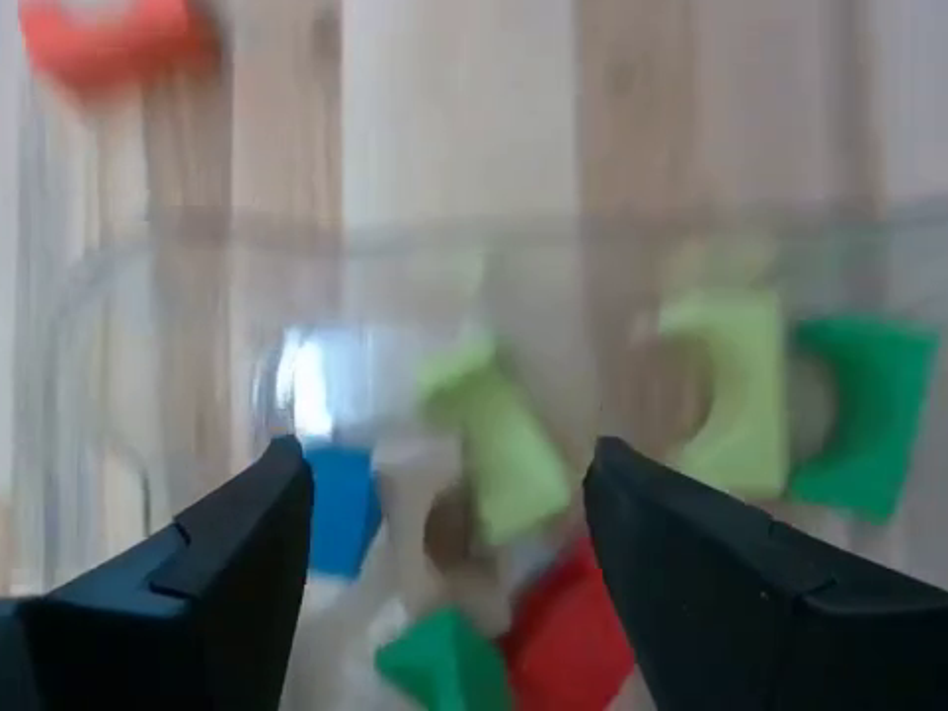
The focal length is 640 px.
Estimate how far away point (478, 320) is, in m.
0.233
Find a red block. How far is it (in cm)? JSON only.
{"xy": [563, 644], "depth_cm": 18.5}
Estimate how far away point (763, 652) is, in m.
0.063
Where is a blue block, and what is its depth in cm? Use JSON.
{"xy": [348, 506], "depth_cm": 17.8}
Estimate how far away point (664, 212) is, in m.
0.229
